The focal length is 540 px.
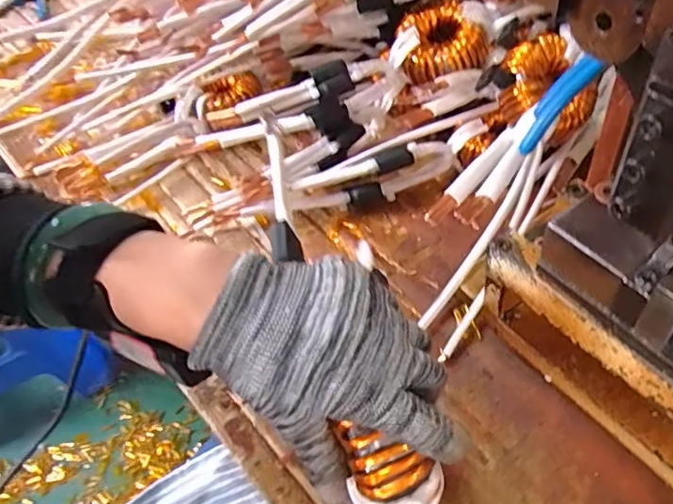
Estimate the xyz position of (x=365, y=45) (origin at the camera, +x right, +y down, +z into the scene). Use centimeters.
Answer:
(3.2, -21.3, 57.0)

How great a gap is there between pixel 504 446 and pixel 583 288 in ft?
0.387

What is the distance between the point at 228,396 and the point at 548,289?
0.225 m

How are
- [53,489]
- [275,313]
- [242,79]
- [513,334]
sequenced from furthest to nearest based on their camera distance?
[53,489]
[242,79]
[513,334]
[275,313]

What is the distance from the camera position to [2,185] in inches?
12.07

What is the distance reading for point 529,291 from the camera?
31.0 cm

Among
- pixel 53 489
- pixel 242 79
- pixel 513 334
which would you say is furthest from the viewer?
pixel 53 489

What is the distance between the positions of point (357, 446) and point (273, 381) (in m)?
0.049

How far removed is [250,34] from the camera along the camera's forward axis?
0.489m

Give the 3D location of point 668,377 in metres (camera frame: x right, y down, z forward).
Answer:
(0.168, 0.064, 0.248)

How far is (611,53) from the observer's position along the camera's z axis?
23.8 cm

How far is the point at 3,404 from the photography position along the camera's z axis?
45.99 inches

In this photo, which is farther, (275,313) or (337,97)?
(337,97)

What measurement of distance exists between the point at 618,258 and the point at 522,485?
0.497 ft

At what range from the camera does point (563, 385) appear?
0.331 meters

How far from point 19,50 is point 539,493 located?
769 mm

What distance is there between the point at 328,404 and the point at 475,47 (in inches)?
13.62

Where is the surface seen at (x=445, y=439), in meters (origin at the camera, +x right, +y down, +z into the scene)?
(0.049, 0.085, 0.235)

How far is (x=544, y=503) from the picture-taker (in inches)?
11.68

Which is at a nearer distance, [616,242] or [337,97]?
[616,242]

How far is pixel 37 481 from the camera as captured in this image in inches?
43.08

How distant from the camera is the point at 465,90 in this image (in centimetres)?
44.8
